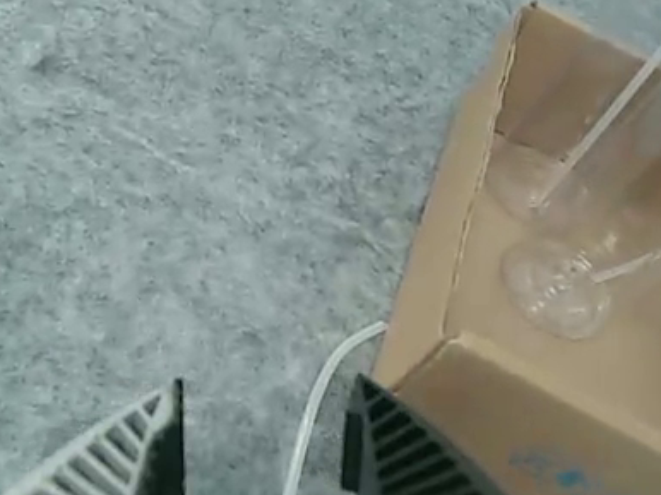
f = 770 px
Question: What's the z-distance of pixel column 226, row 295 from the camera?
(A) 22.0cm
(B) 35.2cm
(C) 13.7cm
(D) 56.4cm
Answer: A

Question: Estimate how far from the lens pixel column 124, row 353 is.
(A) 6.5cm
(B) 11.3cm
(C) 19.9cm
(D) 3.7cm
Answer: C

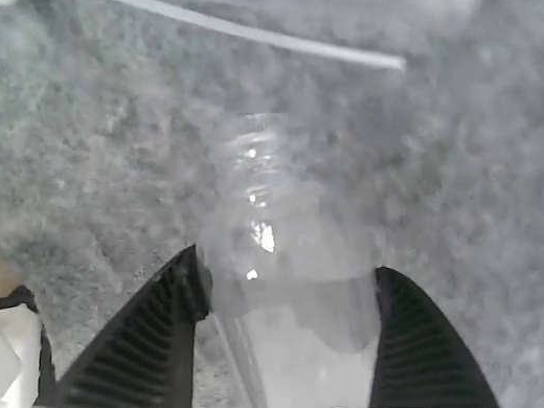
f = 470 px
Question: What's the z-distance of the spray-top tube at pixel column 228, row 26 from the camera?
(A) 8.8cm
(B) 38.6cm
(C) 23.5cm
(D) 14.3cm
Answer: D

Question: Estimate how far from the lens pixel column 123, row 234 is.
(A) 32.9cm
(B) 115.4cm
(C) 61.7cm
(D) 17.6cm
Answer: D

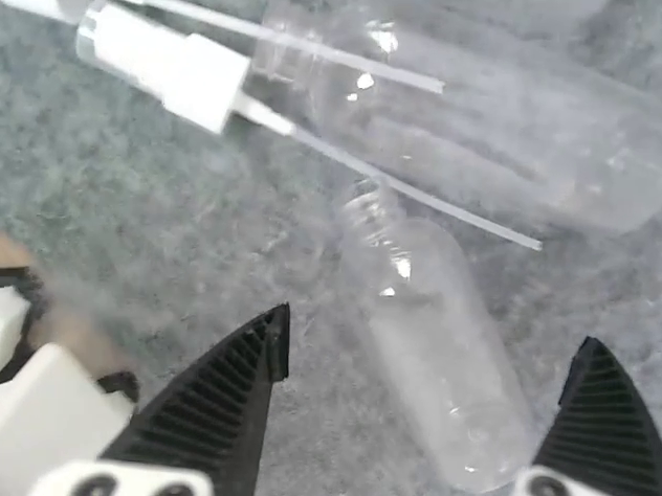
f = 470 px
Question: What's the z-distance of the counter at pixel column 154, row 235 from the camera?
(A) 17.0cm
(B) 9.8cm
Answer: A

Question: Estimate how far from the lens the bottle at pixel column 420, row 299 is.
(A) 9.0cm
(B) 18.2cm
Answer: B

